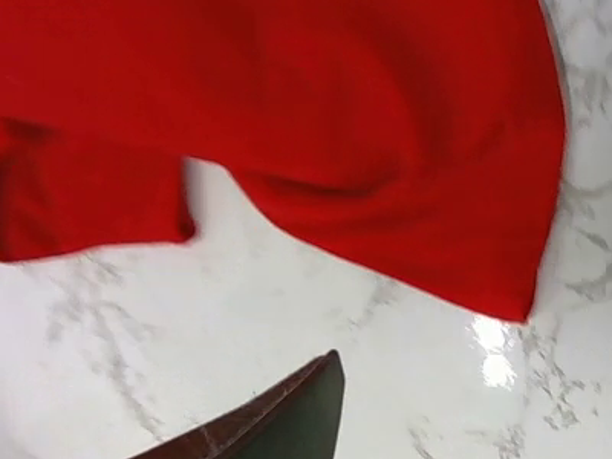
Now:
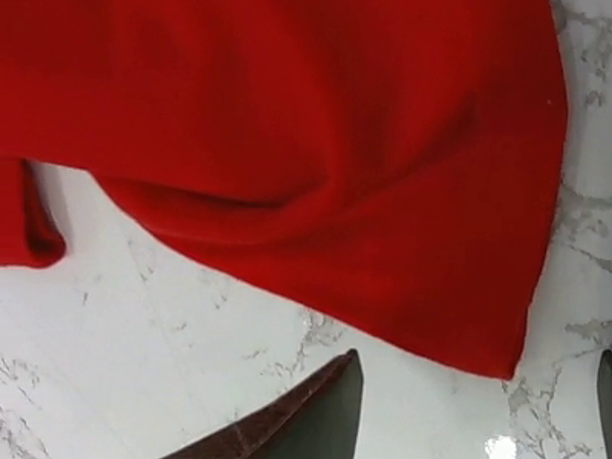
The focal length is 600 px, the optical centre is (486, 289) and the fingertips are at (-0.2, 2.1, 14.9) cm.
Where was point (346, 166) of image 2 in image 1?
[413, 164]
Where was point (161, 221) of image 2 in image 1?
[274, 206]
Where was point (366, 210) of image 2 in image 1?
[424, 196]
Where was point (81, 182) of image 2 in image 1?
[218, 178]
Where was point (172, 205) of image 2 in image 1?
[284, 194]
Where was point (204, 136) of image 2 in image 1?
[314, 144]
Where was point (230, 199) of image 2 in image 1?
[327, 189]
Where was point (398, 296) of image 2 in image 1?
[443, 261]
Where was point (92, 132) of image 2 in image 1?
[235, 140]
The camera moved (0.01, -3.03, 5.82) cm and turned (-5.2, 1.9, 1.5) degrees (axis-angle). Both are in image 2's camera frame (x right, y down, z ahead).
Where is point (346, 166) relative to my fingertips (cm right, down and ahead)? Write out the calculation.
Match in image 1: (413, 164)
Lens distortion: small
Without the rotation = (413, 164) rotated by (5.2, -1.9, -1.5) degrees = (387, 107)
Disparity in y = 107 - 166 = -59 px
Pixels from centre = 107 - 289 = -182 px
Depth = (focal length × move down - pixels from centre × move ahead) / disparity = (600 × (-3.03) - (-182) × 5.82) / (-59) = (-1818 - (-1059.24)) / (-59) = -758.76 / (-59) = 12.9 cm
Right of the camera = (x - centre x) × depth / focal length = (346 - 486) × 12.9 / 600 = -3.0 cm
Down from the camera = (y - centre y) × depth / focal length = (166 - 289) × 12.9 / 600 = -2.6 cm
From the fingertips = (right, down, depth) - fingertips = (-3.0, -2.6, 12.9) - (-0.2, 2.1, 14.9) = (-2.8, -4.7, -2.0) cm
Between the fingers? no
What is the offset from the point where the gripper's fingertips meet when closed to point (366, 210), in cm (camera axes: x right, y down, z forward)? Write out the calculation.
Match in image 1: (424, 196)
Lens distortion: small
Without the rotation = (424, 196) rotated by (5.2, -1.9, -1.5) degrees = (399, 141)
Disparity in y = 141 - 210 = -69 px
Pixels from centre = 141 - 289 = -148 px
Depth = (focal length × move down - pixels from centre × move ahead) / disparity = (600 × (-3.03) - (-148) × 5.82) / (-69) = (-1818 - (-861.36)) / (-69) = -956.64 / (-69) = 13.9 cm
Right of the camera = (x - centre x) × depth / focal length = (366 - 486) × 13.9 / 600 = -2.8 cm
Down from the camera = (y - centre y) × depth / focal length = (210 - 289) × 13.9 / 600 = -1.8 cm
From the fingertips = (right, down, depth) - fingertips = (-2.8, -1.8, 13.9) - (-0.2, 2.1, 14.9) = (-2.6, -3.9, -1.0) cm
Between the fingers? no
